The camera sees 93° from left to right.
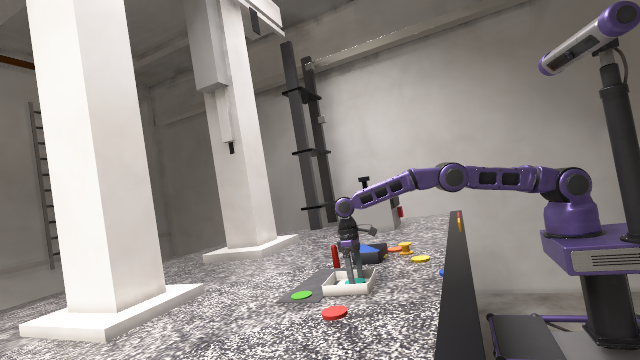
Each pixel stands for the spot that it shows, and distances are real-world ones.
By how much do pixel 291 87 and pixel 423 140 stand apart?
132.0 centimetres

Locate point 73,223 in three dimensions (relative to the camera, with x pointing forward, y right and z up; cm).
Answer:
(108.7, -87.2, -15.4)

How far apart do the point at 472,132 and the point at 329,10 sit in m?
1.92

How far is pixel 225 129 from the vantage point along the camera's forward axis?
1.94m

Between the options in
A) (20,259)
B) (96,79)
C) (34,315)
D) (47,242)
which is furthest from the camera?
(47,242)

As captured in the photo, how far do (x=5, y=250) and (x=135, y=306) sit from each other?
275.3 centimetres

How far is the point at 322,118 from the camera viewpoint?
2.98 meters

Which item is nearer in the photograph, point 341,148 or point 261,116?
point 341,148

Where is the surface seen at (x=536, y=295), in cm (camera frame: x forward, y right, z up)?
(253.7, 178.8, -95.4)

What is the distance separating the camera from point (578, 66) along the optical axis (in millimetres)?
2416

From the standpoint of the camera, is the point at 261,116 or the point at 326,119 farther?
the point at 261,116

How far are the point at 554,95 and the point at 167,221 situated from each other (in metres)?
4.58

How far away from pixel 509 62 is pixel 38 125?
177.42 inches

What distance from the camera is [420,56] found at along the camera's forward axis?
2885mm

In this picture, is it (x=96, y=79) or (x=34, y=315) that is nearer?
(x=96, y=79)

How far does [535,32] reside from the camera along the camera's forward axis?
2521 mm

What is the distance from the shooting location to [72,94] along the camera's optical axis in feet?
3.49

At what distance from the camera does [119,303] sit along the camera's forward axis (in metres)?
1.02

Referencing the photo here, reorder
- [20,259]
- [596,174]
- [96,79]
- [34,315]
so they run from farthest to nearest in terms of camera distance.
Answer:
[20,259]
[596,174]
[34,315]
[96,79]

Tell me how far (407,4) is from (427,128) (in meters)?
1.20

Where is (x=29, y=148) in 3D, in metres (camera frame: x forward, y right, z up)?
(3.013, -2.850, 0.309)

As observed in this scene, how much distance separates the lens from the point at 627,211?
2.647ft

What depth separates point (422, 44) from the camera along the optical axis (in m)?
2.87
